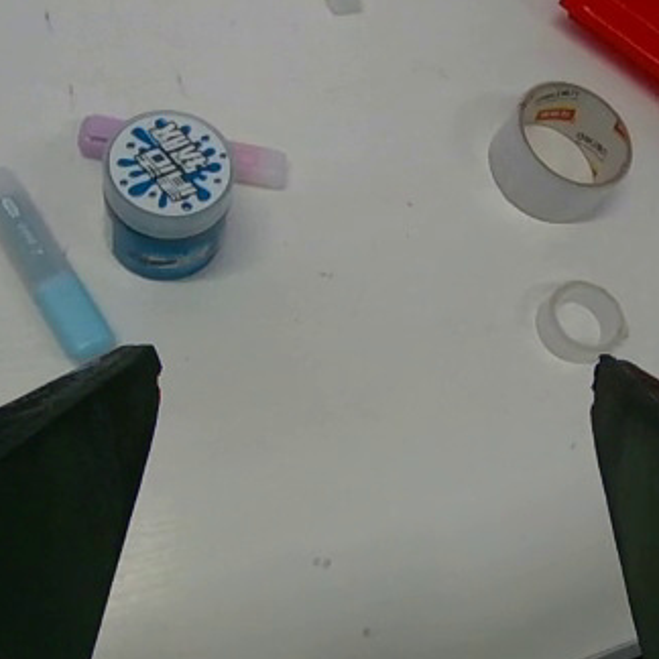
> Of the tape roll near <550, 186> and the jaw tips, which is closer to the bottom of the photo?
The jaw tips.
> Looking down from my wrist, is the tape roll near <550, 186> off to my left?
No.
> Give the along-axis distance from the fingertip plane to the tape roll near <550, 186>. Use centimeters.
28.6 centimeters.
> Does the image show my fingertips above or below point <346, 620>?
Above.
